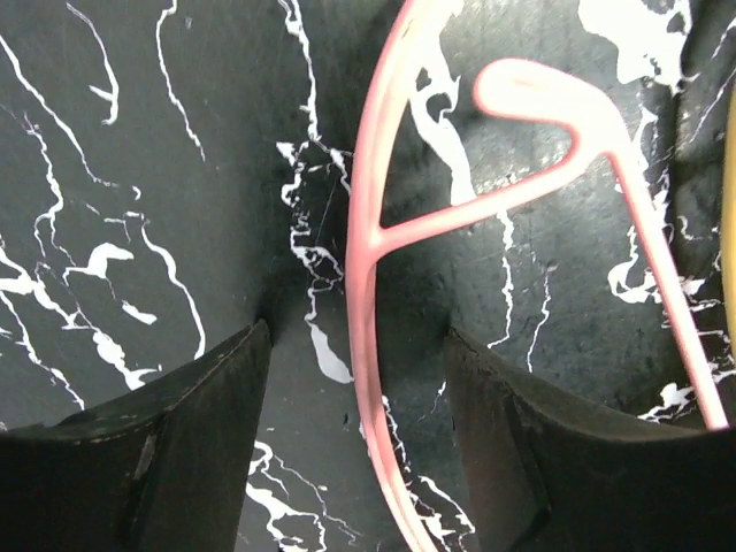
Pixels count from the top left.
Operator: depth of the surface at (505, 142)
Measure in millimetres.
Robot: 124
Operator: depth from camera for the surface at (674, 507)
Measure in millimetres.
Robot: 44
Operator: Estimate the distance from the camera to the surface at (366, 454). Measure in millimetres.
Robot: 176
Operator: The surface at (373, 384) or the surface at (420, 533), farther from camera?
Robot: surface at (420, 533)
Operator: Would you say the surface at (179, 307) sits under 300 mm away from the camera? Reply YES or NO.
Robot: YES
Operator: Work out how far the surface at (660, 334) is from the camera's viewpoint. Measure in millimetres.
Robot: 152
